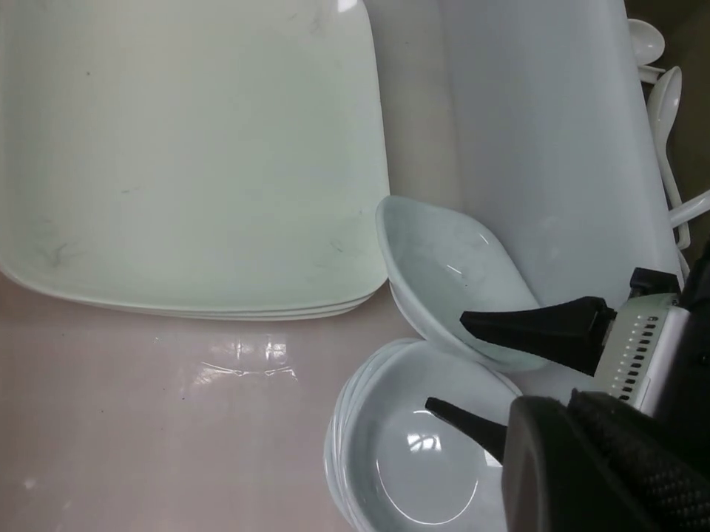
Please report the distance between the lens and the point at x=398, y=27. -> 52.8 centimeters.
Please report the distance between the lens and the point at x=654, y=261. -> 34.3 centimeters.
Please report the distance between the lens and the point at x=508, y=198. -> 44.1 centimeters.
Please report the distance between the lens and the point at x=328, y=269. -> 41.1 centimeters.
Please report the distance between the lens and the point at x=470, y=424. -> 33.7 centimeters.
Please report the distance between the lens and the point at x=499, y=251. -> 44.5 centimeters.
